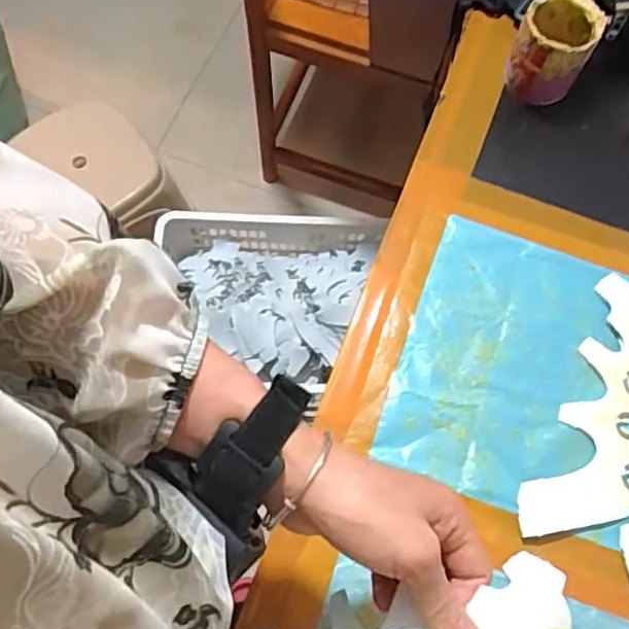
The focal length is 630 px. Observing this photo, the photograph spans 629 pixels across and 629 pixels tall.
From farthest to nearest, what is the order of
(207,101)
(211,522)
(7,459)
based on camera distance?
(207,101) > (211,522) > (7,459)

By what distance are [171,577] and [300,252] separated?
94.2 centimetres

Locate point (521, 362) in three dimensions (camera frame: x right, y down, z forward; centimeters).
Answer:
(16.5, 3.9, 50.3)

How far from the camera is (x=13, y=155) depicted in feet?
0.96

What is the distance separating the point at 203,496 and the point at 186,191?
1.14 metres

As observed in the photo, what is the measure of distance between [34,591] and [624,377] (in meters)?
0.45

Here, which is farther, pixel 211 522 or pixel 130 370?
pixel 211 522

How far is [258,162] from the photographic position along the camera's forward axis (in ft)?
4.33

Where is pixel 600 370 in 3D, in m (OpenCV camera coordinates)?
(0.227, 0.044, 0.497)

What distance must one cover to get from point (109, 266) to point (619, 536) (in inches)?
15.66

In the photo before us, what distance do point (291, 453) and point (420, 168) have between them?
1.131ft

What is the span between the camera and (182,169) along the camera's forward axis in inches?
54.76

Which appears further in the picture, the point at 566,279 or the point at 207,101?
the point at 207,101

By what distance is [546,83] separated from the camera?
567 mm

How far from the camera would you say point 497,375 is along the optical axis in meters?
0.50

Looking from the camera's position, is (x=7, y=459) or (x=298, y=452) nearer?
(x=7, y=459)

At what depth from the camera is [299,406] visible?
31.6cm

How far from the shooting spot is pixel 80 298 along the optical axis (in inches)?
11.18

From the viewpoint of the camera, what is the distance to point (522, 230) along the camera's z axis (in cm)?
54.4

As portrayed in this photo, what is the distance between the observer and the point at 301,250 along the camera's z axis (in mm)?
1180

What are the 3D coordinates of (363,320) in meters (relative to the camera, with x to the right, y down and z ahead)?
(0.041, 0.005, 0.518)

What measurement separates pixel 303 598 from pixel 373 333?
203 mm

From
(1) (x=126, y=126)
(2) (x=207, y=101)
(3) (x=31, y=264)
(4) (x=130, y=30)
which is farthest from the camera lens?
(4) (x=130, y=30)
